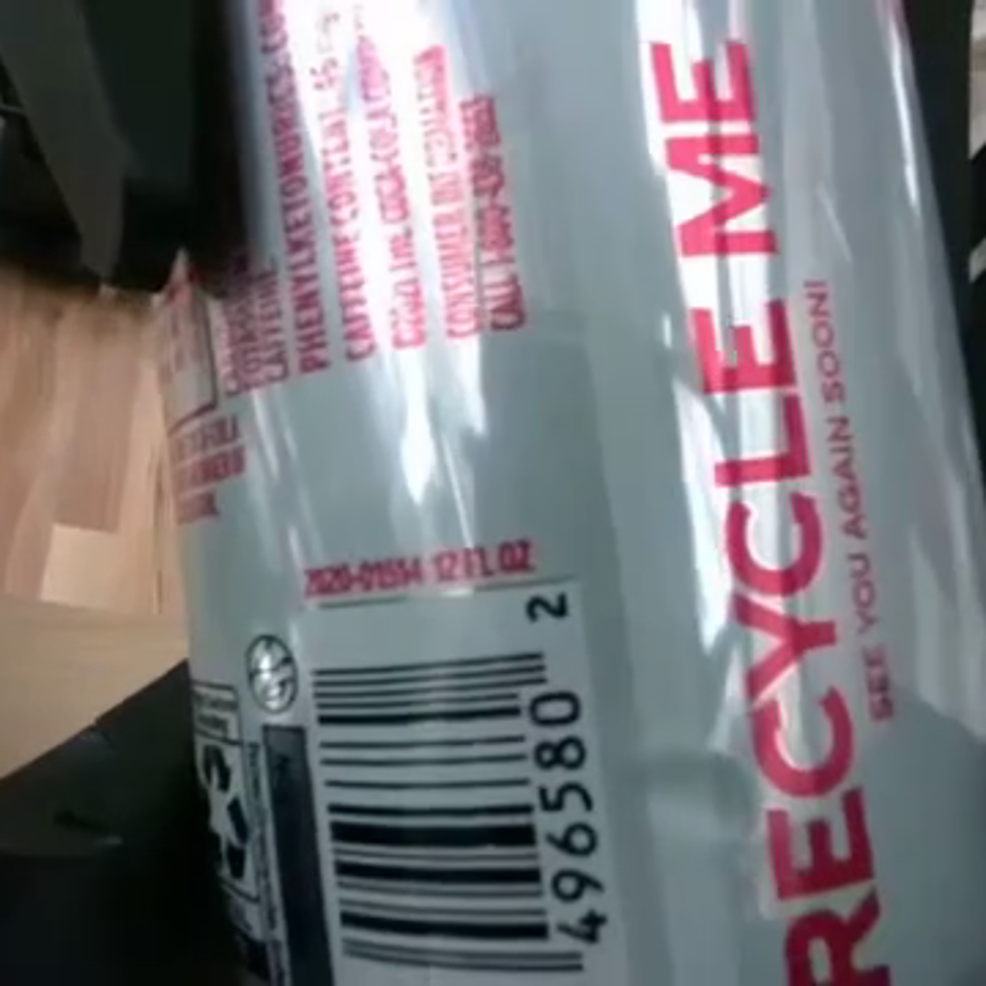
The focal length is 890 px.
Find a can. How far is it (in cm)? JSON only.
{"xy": [603, 686], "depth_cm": 5.5}
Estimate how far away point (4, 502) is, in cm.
45.3
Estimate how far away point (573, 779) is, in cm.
5.5
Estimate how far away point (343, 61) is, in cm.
6.0
